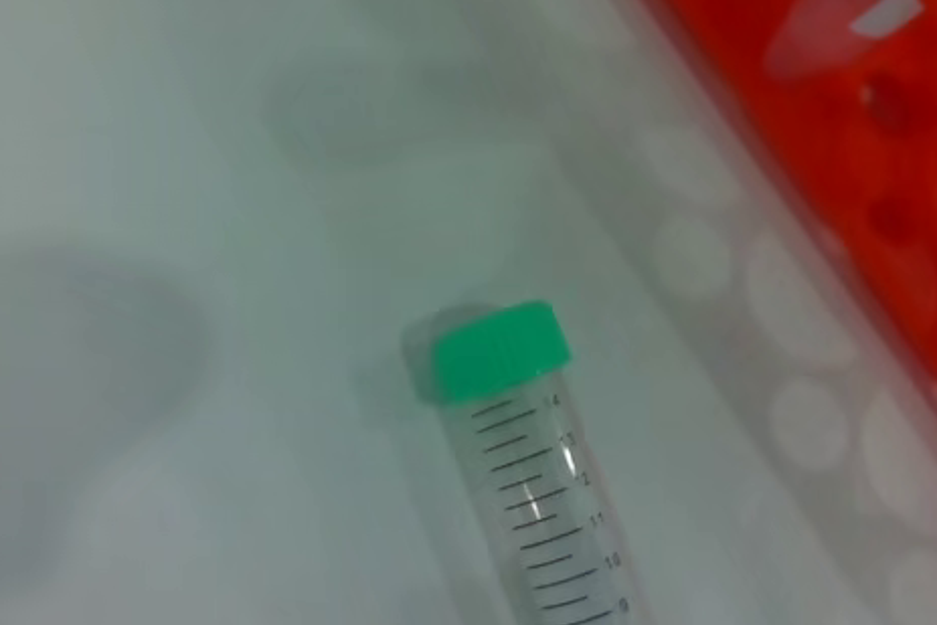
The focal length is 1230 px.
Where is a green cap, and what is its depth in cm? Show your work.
Pixel: (506, 346)
Endpoints: (435, 377), (559, 327)
Size in the image = sqrt((559 - 435)^2 + (377 - 327)^2) = 134 px
Actual size ≈ 2.0 cm
Distance from the camera = focal length * actual size / size in the image = 1230 * 2.0 / 134 = 18.4 cm
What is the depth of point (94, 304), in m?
0.175
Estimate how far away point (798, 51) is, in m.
0.220
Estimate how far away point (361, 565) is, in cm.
17.7
